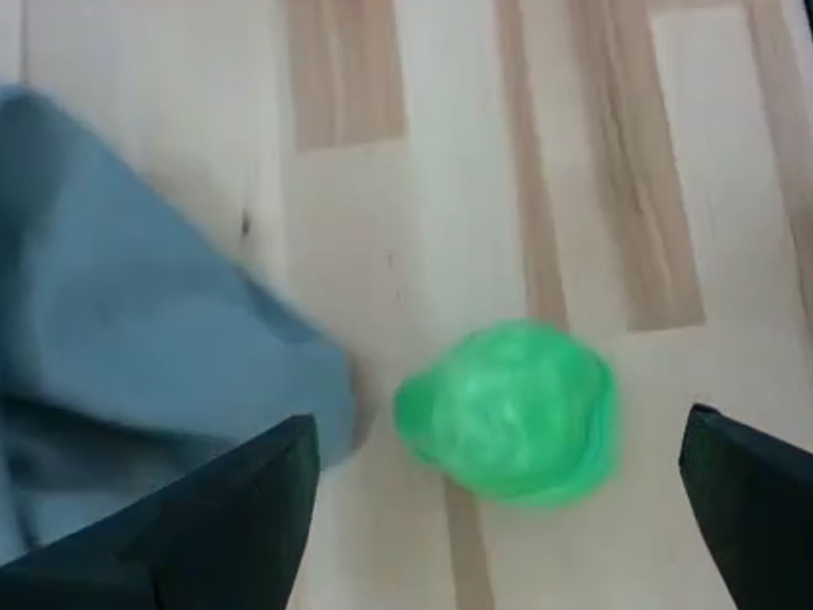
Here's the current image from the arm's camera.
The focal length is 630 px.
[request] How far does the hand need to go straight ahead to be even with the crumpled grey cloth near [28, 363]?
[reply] 3.8 centimeters
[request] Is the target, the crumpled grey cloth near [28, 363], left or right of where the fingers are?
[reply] left
